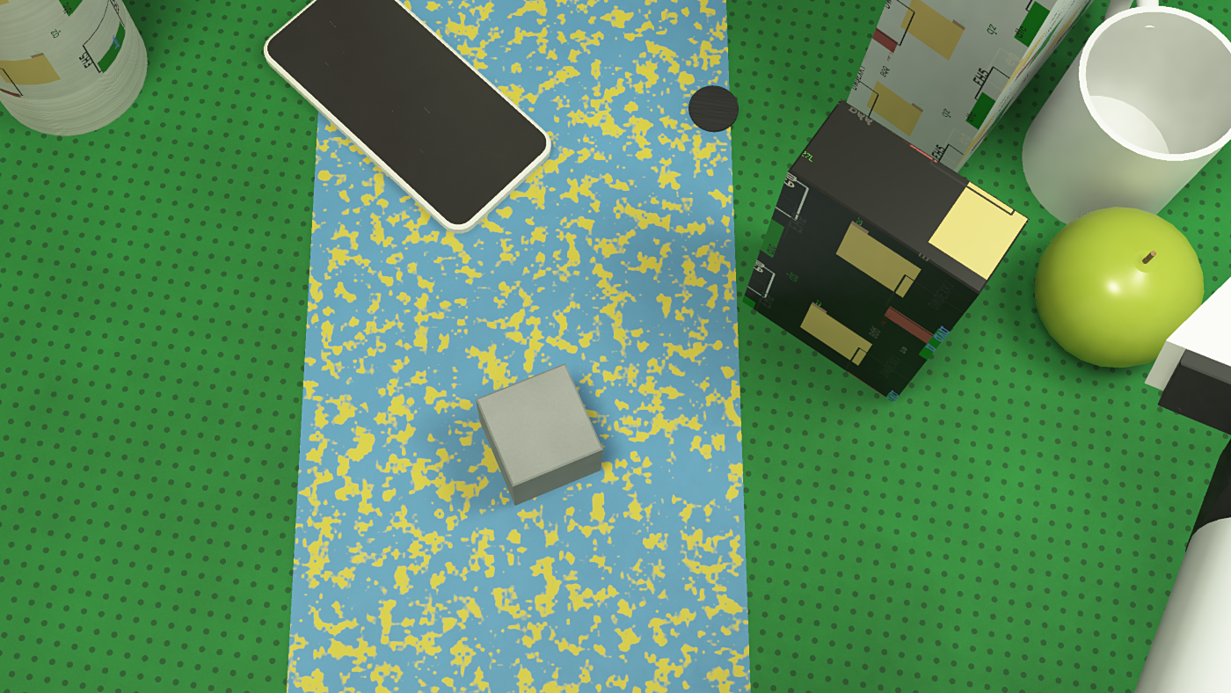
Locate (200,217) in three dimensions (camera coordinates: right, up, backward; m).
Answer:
(-0.204, 0.063, -0.745)

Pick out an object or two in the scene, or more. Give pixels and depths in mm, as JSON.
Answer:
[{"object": "coin", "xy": [713, 108], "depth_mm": 770}, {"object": "phone", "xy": [410, 105], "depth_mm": 758}]

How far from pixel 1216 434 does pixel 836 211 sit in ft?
0.857

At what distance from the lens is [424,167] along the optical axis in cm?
74.8

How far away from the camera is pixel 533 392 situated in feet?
2.227

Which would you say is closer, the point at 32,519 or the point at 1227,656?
the point at 1227,656

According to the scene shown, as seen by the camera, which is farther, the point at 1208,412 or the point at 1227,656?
the point at 1208,412

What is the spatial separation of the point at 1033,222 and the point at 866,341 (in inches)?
5.33

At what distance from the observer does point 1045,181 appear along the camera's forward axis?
2.456 feet

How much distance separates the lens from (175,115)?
29.97 inches

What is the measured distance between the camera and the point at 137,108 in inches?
29.99

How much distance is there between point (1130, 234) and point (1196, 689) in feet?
1.168

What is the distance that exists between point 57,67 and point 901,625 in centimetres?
46.5

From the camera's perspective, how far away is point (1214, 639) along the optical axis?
37.7 cm

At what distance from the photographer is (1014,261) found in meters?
0.754

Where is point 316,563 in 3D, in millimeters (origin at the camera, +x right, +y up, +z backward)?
(-137, -99, -696)

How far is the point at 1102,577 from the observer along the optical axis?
708 millimetres

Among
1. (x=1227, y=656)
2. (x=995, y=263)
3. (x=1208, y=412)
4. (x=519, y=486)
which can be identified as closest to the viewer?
(x=1227, y=656)
